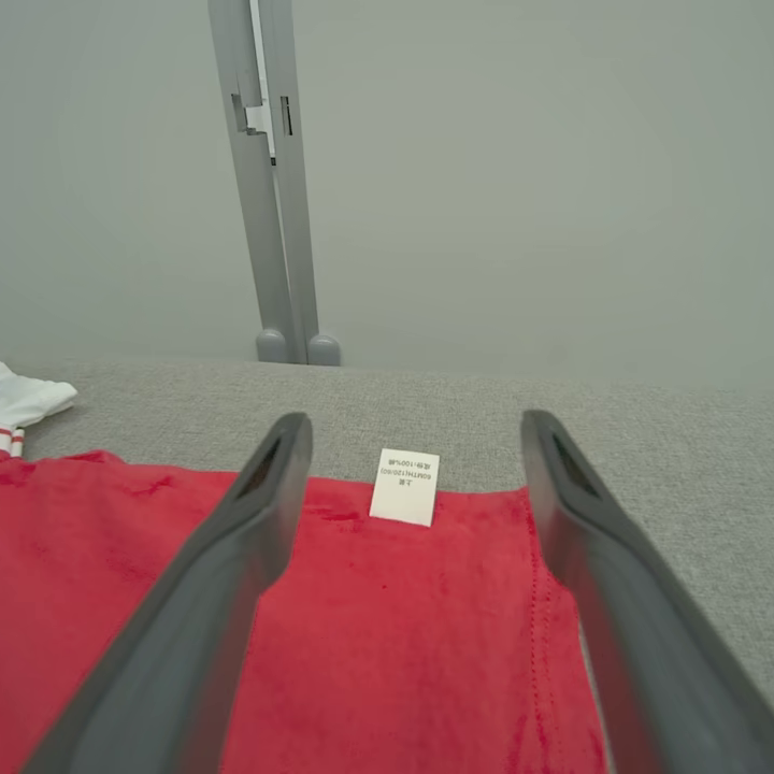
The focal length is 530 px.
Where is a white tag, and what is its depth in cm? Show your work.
Location: (404, 486)
Edge pixels: (375, 481), (435, 491)
Apparent size = √((435 - 375)² + (491 - 481)²) = 61 px
Actual size ≈ 2.7 cm
Distance = focal length × actual size / apparent size = 530 × 2.7 / 61 = 23.5 cm
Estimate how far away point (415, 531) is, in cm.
21.8
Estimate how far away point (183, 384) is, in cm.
33.4
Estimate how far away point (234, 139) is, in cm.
55.8
